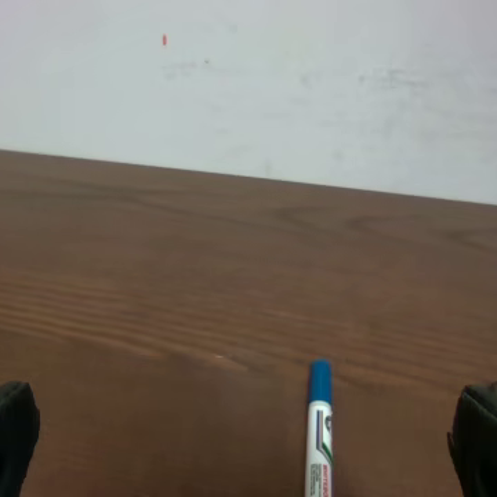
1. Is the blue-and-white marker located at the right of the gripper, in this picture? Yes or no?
Yes
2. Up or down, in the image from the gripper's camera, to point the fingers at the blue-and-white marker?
Down
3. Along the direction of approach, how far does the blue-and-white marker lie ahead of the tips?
~10.4 cm
